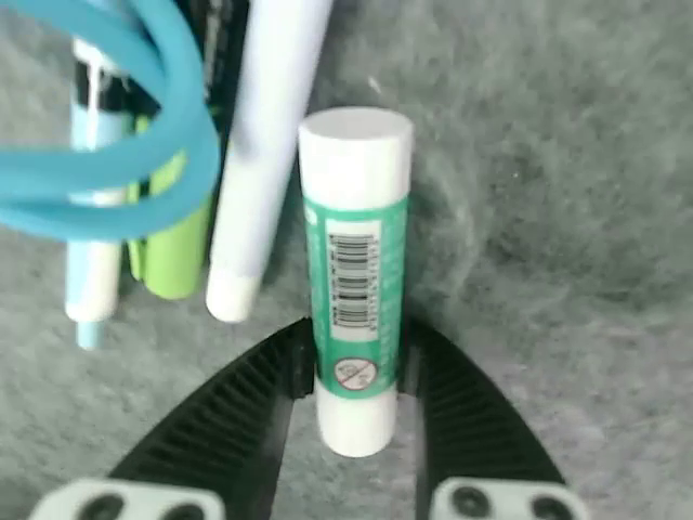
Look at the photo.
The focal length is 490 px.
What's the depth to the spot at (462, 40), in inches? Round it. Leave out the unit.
3
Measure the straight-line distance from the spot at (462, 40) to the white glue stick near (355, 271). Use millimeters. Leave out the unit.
45
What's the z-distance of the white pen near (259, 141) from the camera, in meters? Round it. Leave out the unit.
0.09
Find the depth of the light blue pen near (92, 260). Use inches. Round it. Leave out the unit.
4
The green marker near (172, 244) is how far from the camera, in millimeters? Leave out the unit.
101
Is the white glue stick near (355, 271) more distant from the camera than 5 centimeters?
Yes.
